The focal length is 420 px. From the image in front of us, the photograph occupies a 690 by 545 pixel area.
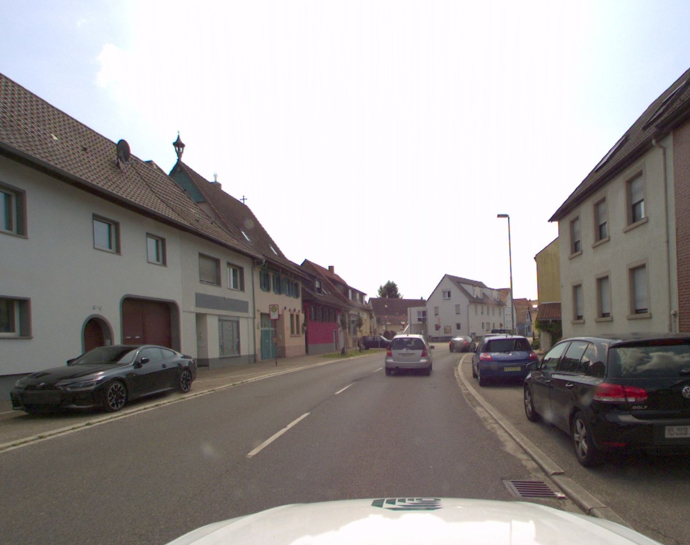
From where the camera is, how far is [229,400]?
1067 centimetres

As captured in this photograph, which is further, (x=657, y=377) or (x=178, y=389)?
(x=178, y=389)

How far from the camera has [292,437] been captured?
21.0 ft

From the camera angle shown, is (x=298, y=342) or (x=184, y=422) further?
(x=298, y=342)

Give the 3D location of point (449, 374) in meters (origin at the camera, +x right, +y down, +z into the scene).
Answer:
(4.08, 3.89, 15.72)

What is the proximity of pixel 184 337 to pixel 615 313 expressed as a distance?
55.9 feet

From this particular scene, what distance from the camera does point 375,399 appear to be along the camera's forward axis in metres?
9.90

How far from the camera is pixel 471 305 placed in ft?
222

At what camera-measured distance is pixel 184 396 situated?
1139 cm

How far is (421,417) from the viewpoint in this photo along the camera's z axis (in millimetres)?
7534

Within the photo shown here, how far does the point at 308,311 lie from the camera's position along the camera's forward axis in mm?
34511

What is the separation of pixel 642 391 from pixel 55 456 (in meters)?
7.27

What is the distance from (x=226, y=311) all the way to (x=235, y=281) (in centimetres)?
261

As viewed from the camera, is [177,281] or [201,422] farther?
[177,281]

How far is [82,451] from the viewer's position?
6.33 m

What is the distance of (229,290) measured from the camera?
2266 cm

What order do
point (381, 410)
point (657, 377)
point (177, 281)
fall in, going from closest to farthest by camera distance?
point (657, 377)
point (381, 410)
point (177, 281)

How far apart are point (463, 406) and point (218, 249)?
16488mm

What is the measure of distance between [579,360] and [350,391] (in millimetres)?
7519

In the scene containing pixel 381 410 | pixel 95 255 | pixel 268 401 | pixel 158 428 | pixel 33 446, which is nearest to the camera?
pixel 33 446

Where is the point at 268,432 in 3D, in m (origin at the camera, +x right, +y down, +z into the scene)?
(-1.22, 2.58, 6.81)

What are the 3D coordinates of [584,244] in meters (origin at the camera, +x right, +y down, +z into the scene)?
(10.08, -1.17, 16.98)

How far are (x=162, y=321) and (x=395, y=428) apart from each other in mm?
13776
